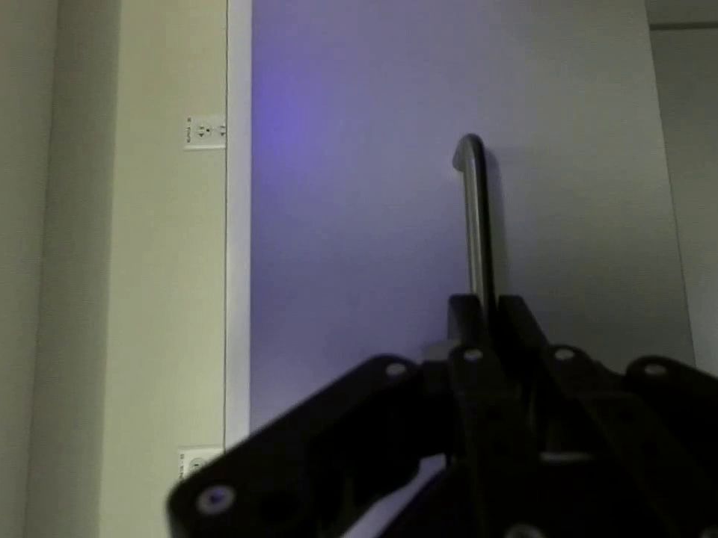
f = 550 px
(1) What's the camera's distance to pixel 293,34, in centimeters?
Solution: It's about 21.8cm away.
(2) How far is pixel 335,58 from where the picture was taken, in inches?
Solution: Somewhere near 8.5in.
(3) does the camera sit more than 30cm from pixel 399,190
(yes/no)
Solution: No
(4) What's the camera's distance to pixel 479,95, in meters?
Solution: Approximately 0.210m.
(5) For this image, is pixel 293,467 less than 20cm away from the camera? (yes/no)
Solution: Yes
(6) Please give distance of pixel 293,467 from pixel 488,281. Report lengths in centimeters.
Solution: The distance is about 10.9cm.
